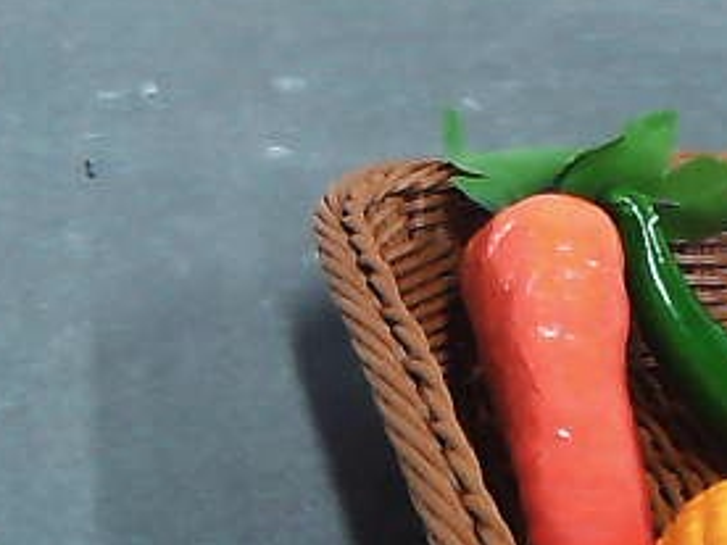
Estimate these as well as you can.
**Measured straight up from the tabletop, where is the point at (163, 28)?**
0.0 centimetres

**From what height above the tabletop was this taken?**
21.3 centimetres

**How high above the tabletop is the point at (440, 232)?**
5.2 centimetres

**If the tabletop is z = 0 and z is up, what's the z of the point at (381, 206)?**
6.3 centimetres

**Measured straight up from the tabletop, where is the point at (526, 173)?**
7.0 centimetres

